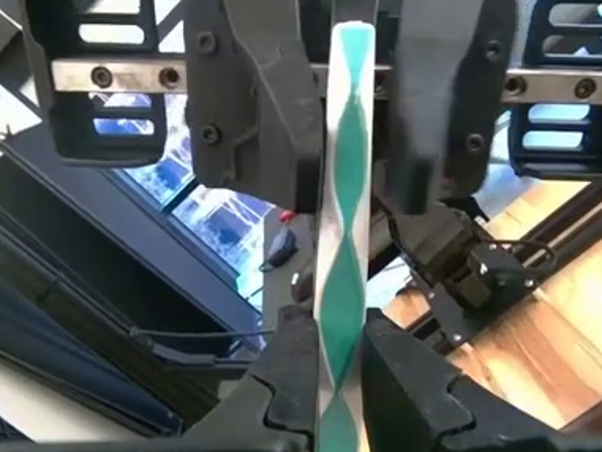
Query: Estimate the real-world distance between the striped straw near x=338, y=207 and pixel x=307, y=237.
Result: Roughly 942 mm.
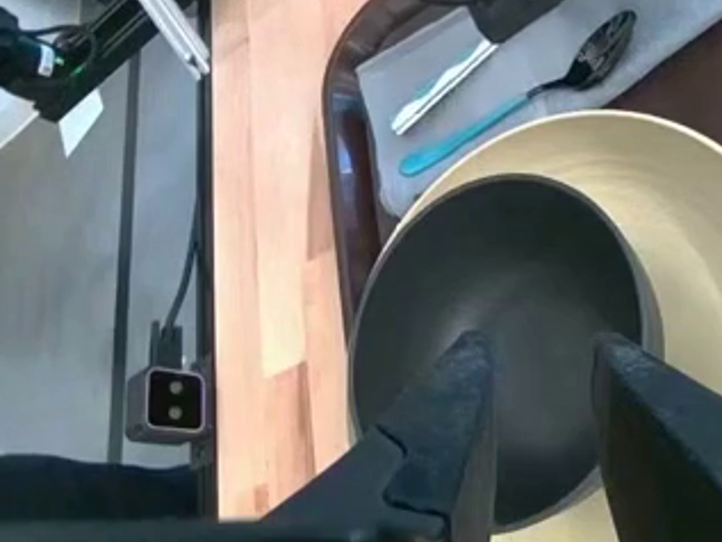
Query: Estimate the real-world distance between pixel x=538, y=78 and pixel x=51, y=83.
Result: Roughly 638 mm.
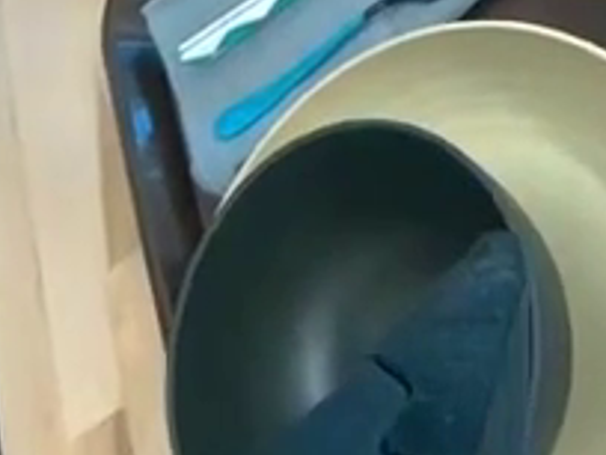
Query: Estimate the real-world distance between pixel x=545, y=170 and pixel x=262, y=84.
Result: Roughly 164 mm.
